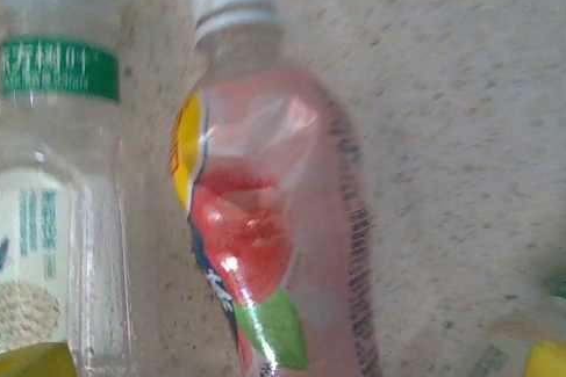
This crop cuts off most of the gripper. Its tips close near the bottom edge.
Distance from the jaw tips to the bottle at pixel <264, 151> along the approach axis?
Around 6.0 centimetres forward.

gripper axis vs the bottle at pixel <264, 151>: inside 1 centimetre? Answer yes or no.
No

